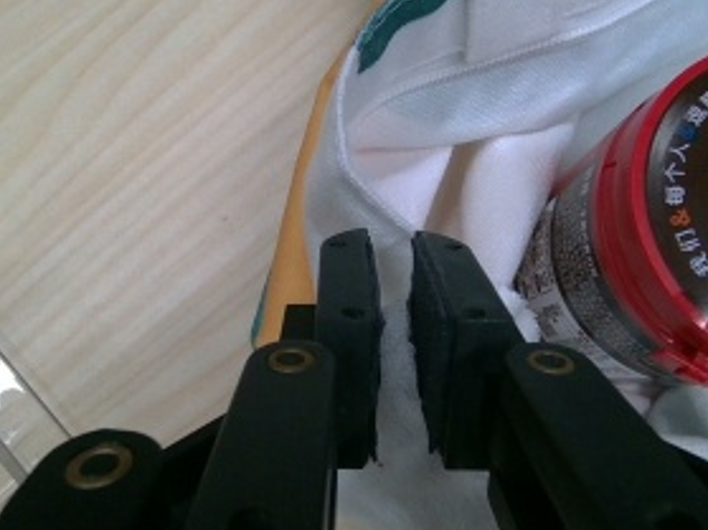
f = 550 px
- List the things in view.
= Gripper, white fabric, red-rimmed container, wood-grain surface
- How far off is the point at <427, 138> from whoever took this picture (cm)? Digits only.
= 12.6
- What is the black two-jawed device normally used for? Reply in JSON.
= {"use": "gripping and picking up objects"}
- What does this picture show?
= A black two-jaw gripper is held over crumpled white fabric, beside a container with a red rim on a pale wood-grain surface.
- Estimate depth: the spot at pixel <140, 399>. Answer in cm. Digits only.
= 16.1
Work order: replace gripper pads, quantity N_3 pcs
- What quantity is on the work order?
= The work order quantity is N_3 pcs.
